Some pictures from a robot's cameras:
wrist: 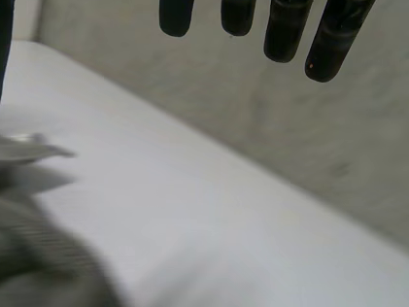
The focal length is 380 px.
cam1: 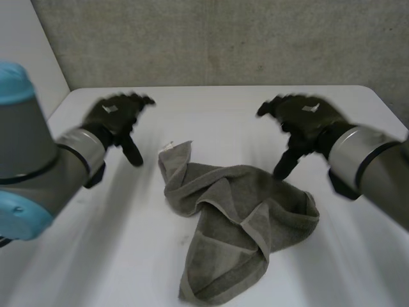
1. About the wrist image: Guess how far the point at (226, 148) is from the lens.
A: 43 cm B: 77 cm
B
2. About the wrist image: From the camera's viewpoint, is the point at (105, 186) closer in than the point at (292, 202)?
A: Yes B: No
A
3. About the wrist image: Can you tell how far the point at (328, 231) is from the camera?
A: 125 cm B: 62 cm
B
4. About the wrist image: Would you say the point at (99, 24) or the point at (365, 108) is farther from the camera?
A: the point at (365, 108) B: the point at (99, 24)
B
